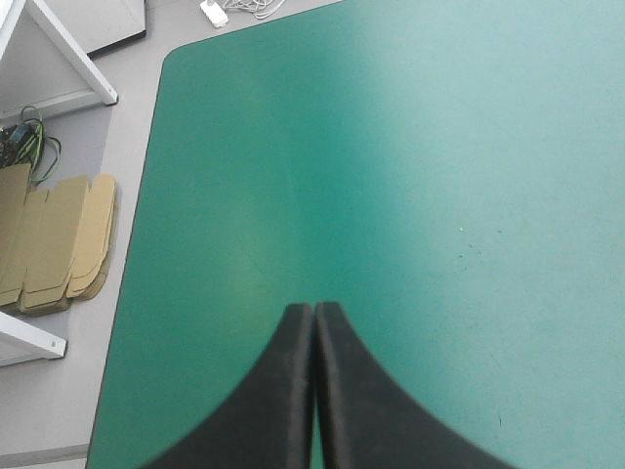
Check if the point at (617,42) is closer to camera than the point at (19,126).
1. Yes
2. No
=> 1
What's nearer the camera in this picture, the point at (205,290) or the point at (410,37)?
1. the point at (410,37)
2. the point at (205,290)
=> 2
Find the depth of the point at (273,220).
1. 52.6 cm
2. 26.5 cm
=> 1
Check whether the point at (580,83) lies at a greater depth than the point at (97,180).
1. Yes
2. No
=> 2
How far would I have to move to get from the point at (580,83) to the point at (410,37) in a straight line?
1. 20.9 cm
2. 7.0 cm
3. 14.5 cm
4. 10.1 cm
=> 1
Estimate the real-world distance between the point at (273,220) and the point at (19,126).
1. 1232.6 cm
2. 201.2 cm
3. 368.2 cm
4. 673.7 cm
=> 2
